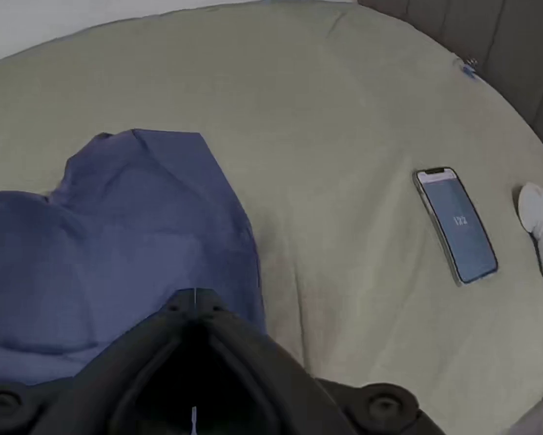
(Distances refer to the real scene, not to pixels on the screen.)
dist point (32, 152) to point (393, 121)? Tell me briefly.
About 0.529 meters.
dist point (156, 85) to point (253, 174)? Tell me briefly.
About 0.253 meters.
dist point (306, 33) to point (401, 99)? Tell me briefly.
About 0.302 meters.
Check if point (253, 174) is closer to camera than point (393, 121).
yes
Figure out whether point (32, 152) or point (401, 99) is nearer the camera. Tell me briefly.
Point (32, 152) is nearer the lens.
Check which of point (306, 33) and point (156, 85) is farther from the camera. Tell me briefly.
Point (306, 33) lies farther out.
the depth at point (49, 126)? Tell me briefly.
Depth: 0.318 meters.
